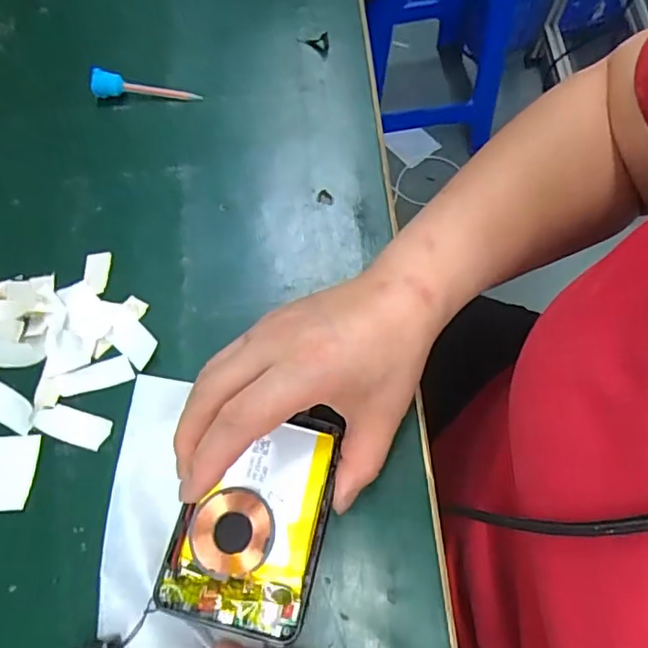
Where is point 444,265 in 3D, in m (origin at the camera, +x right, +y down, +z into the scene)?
(0.063, -0.031, 0.286)

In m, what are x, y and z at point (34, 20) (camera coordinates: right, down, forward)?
(-0.234, -0.245, 0.442)

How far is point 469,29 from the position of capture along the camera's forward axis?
1323 millimetres

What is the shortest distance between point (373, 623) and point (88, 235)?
0.29 metres

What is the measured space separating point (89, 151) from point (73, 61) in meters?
0.10

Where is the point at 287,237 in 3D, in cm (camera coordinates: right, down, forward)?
(-2.4, -5.7, 36.1)

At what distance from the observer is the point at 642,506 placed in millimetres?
179

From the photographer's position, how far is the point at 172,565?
265 millimetres

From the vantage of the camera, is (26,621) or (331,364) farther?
(26,621)

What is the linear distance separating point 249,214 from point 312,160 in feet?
0.19

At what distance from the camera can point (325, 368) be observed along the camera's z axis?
24.7cm

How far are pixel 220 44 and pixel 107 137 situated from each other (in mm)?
116

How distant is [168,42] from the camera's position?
436 mm

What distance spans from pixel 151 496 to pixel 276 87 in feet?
0.97

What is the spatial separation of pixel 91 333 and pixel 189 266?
0.07m

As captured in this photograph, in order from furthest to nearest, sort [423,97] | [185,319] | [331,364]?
[423,97] → [185,319] → [331,364]

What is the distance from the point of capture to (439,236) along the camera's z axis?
0.29 metres

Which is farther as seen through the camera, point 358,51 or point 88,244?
point 358,51

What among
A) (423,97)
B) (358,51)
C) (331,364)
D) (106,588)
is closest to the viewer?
(331,364)

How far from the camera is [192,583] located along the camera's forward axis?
0.860 ft

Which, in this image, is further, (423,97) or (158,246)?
(423,97)

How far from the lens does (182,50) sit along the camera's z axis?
0.43m

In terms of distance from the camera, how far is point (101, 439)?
1.013 feet
